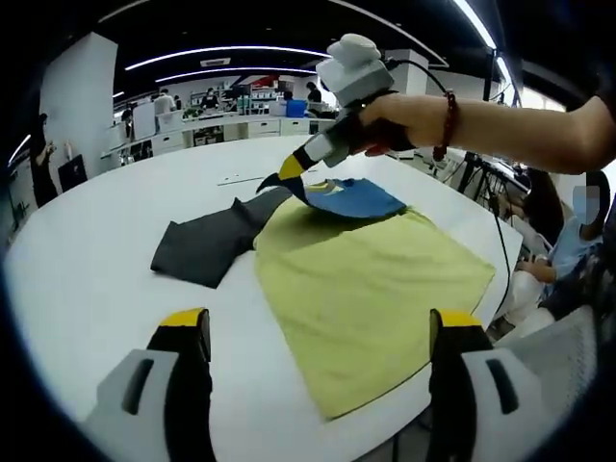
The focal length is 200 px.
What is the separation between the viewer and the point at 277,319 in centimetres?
20.3

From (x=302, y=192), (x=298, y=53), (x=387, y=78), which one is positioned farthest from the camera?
(x=298, y=53)

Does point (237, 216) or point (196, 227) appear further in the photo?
point (237, 216)

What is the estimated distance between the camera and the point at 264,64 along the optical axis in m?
4.442

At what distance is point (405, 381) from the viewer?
14.5cm

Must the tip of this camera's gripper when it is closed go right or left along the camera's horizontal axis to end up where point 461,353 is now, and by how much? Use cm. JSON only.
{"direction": "right", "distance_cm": 6.2}

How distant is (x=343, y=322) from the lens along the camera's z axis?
0.202 m

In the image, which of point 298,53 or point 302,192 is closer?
point 302,192

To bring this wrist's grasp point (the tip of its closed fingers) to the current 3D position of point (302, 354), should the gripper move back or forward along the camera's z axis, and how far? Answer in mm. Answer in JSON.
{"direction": "forward", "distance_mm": 47}

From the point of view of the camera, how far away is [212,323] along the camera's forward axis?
185 mm

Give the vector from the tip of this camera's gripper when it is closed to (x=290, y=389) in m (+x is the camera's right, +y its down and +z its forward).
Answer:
(-0.022, 0.095, 0.016)

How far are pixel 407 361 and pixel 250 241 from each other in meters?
0.264

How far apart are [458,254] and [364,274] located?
0.657 ft

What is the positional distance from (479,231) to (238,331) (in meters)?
0.540

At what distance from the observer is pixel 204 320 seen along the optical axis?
0.089 m

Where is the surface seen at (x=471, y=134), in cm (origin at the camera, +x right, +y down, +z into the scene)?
(14.0, -8.6, 13.2)

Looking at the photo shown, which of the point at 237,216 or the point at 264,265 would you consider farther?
the point at 237,216

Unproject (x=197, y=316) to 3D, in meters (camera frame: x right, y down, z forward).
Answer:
(-0.064, 0.047, 0.087)

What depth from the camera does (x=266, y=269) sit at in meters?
0.257

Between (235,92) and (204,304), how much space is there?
597.5 centimetres

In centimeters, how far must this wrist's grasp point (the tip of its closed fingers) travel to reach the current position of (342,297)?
11.3

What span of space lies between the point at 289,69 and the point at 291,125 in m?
4.482

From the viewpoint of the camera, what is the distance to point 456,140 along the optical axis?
0.475 feet

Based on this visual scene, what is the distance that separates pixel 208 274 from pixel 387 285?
0.235 metres

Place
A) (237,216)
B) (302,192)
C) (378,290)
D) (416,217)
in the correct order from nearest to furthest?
(378,290) < (302,192) < (237,216) < (416,217)

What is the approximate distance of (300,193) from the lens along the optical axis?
282 millimetres

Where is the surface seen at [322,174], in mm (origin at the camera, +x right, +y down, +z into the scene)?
(16, -156, 581)
